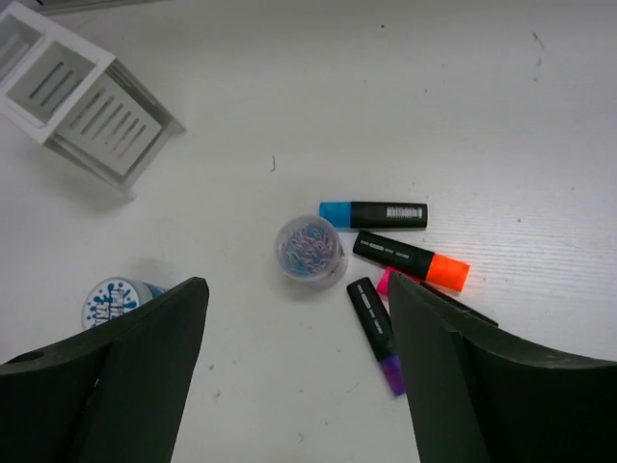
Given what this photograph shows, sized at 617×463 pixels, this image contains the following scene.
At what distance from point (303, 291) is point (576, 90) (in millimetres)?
336

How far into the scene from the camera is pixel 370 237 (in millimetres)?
366

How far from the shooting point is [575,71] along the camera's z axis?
37.9 cm

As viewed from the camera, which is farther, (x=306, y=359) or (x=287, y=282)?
(x=287, y=282)

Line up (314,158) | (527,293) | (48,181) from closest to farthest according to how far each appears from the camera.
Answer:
(527,293) < (314,158) < (48,181)

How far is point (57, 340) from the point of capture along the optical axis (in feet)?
1.40

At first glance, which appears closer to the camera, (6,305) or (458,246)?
(458,246)

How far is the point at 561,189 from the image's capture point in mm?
350

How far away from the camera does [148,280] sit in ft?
1.39

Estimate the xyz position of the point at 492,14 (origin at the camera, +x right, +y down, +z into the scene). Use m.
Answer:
(0.202, -0.244, 0.419)

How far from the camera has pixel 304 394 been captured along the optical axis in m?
0.35

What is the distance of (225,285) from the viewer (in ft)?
1.31

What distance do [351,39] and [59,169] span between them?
0.41 m

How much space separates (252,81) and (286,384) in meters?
0.35

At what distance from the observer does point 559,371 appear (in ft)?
0.15

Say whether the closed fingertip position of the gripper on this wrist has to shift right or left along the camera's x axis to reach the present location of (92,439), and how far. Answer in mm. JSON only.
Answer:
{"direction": "left", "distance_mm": 36}

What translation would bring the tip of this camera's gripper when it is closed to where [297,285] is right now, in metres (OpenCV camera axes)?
(-0.008, 0.032, 0.232)

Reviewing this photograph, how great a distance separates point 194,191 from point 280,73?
0.18 metres

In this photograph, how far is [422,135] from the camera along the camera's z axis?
1.303ft

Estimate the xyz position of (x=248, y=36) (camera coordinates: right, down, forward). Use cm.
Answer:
(-8.1, -25.9, 49.4)

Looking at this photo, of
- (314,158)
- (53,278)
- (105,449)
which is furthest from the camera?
(53,278)

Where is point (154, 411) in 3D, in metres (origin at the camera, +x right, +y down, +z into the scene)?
(-0.041, 0.046, 0.099)

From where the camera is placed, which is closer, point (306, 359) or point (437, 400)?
point (437, 400)

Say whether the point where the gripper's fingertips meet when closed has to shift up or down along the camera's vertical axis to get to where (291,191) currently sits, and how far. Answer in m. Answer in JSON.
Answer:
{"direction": "up", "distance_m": 0.066}

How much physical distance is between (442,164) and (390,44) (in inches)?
6.47

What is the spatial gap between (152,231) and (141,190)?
58 millimetres

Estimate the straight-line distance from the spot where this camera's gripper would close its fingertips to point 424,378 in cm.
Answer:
6.2
